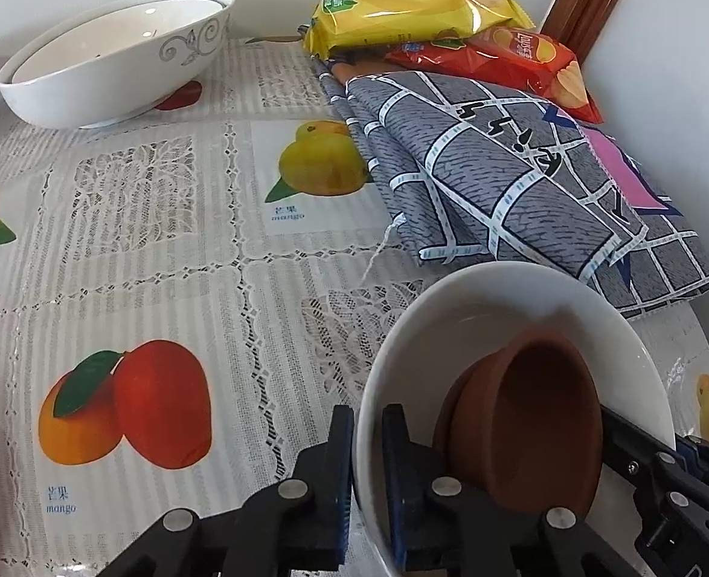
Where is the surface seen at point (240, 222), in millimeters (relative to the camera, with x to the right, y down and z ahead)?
(-58, -34, 180)

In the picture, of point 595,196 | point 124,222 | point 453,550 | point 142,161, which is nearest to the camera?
point 453,550

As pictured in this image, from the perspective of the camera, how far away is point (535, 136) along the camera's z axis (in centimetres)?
21.3

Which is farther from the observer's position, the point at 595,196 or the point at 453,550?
the point at 595,196

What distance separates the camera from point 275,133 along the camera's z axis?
0.714ft

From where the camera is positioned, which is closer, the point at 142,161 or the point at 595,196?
the point at 142,161

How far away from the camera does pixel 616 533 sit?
0.293 ft

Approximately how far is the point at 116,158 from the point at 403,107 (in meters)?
0.174

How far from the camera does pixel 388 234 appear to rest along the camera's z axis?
189mm

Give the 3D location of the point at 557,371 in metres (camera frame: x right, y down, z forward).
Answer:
(0.069, 0.027, 0.111)

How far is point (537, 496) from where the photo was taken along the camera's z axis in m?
0.099

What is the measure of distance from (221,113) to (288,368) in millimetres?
190

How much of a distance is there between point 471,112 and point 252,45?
23.9 cm

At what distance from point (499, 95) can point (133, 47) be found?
232 millimetres

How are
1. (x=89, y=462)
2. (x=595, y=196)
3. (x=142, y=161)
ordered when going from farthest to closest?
1. (x=595, y=196)
2. (x=142, y=161)
3. (x=89, y=462)

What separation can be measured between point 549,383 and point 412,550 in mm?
79

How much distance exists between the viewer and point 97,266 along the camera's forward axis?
15.2 cm

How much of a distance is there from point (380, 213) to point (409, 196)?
0.030 metres

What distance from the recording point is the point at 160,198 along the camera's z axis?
0.181m

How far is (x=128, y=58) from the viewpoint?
0.154 meters

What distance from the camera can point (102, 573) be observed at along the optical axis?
42mm

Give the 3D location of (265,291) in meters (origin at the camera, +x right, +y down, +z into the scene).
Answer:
(-0.039, 0.001, 0.162)

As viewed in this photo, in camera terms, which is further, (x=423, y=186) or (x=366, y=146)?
(x=366, y=146)
